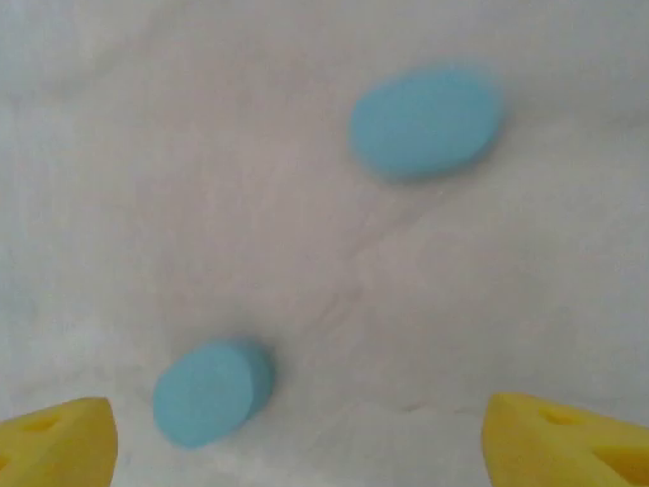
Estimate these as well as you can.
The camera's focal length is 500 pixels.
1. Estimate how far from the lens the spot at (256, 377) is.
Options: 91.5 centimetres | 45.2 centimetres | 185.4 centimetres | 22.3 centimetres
22.3 centimetres
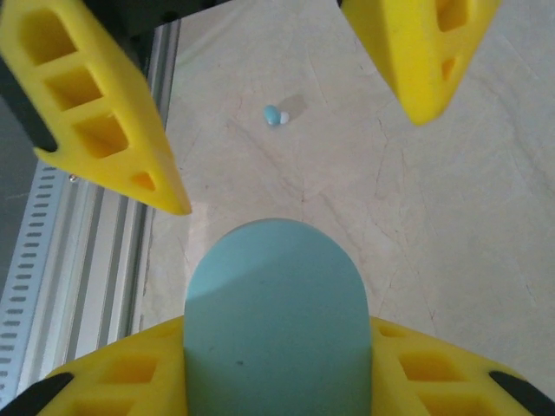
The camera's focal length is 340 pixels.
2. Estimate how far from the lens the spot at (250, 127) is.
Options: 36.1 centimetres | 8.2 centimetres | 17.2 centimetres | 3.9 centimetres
36.1 centimetres
